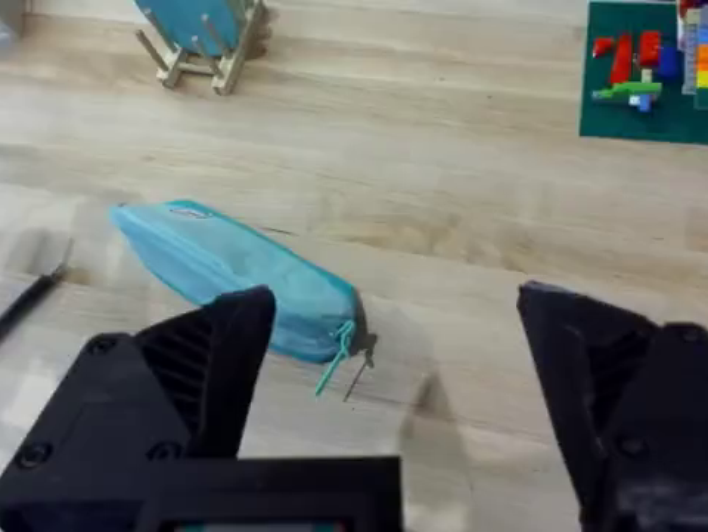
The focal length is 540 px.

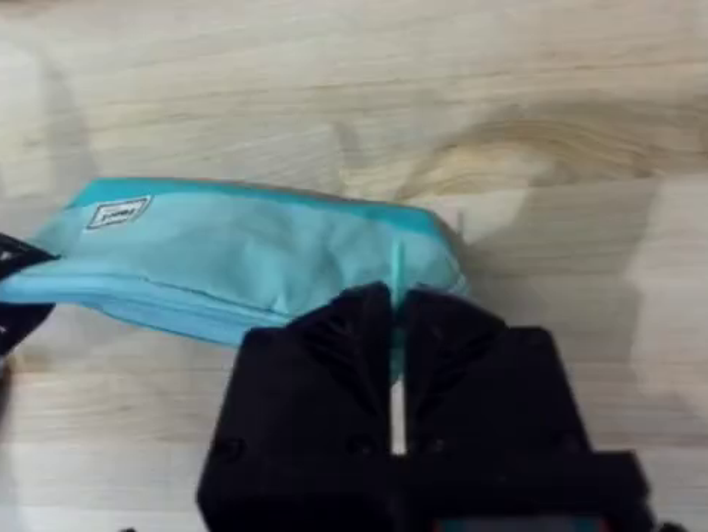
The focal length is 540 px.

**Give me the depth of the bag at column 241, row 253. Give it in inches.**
Approximately 9.3 inches

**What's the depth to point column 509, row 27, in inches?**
Approximately 10.4 inches

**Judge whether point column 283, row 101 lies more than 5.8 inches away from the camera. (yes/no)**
Yes

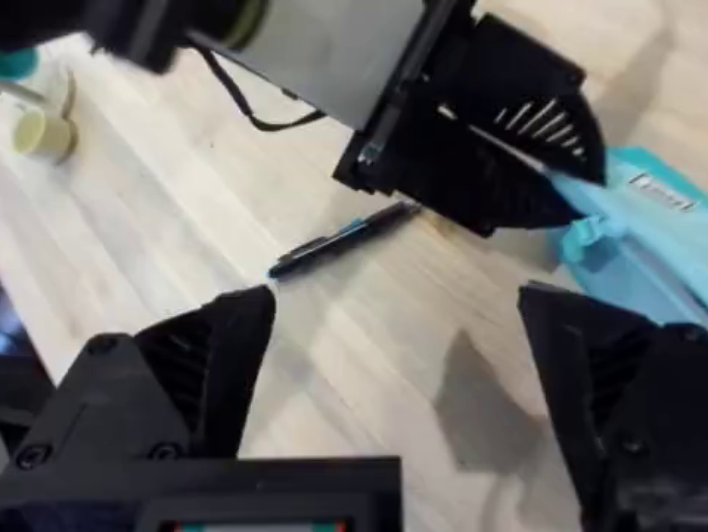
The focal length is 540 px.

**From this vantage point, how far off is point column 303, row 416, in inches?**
Approximately 16.2 inches

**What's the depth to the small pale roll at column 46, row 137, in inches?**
Approximately 24.1 inches

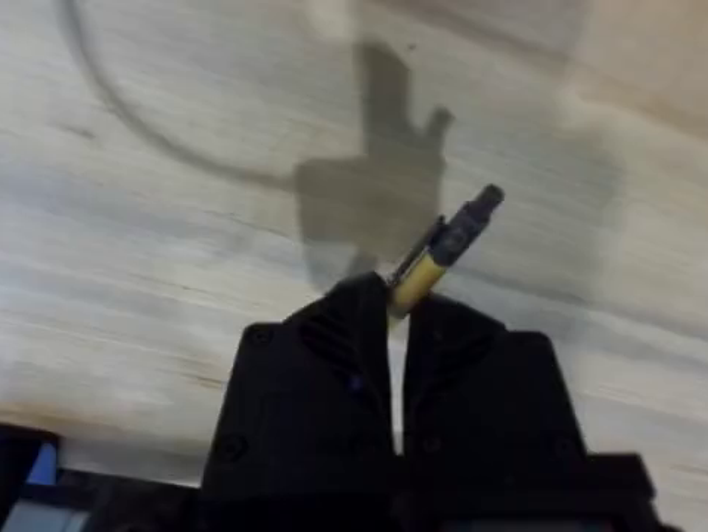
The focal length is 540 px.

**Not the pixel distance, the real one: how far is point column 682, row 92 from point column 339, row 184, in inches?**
Approximately 4.8 inches

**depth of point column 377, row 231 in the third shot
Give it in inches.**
Approximately 16.1 inches

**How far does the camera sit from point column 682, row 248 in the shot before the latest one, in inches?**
Approximately 8.9 inches

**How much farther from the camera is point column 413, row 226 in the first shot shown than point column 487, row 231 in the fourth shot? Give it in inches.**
11.1 inches

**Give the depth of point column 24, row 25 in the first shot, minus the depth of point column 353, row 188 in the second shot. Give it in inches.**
15.8 inches

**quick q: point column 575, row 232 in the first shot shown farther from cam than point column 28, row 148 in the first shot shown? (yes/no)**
No

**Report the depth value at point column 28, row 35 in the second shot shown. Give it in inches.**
Approximately 13.5 inches

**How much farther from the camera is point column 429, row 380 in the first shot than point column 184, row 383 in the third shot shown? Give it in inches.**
12.1 inches

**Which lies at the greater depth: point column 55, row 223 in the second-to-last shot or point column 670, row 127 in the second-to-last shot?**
Point column 55, row 223 in the second-to-last shot

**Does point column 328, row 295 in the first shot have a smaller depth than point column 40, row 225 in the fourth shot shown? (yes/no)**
No

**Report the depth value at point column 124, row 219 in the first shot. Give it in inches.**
Approximately 18.1 inches

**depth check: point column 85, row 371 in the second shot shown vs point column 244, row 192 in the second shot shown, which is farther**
Point column 85, row 371 in the second shot shown

